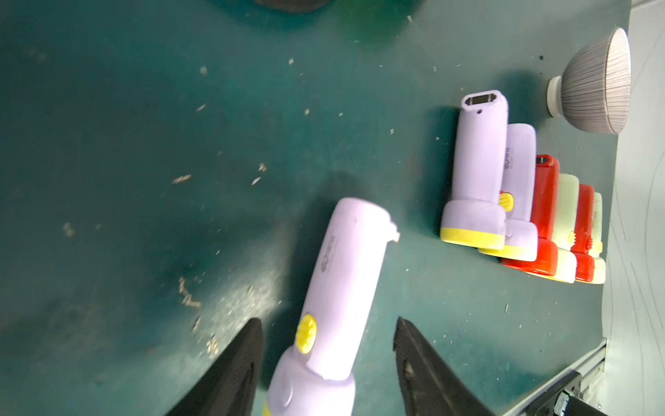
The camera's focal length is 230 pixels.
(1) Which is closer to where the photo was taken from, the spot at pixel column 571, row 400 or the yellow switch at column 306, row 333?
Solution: yellow switch at column 306, row 333
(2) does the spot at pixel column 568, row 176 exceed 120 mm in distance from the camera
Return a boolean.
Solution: true
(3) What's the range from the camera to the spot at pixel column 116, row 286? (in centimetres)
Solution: 10.0
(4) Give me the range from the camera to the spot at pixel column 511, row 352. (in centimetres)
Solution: 29.6
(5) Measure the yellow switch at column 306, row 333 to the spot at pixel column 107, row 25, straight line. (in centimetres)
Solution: 15.6
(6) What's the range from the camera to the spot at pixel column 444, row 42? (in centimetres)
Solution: 19.9
